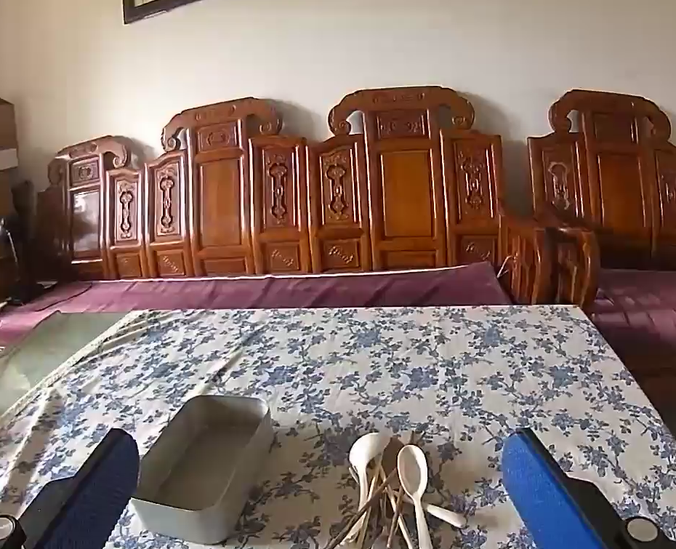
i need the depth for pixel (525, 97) 4.8 ft.
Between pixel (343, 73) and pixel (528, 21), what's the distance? 2.4 ft.
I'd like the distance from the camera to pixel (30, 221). 6.1 ft.
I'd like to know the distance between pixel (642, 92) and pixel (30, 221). 9.2 ft.
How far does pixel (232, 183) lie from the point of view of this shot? 5.5 ft.
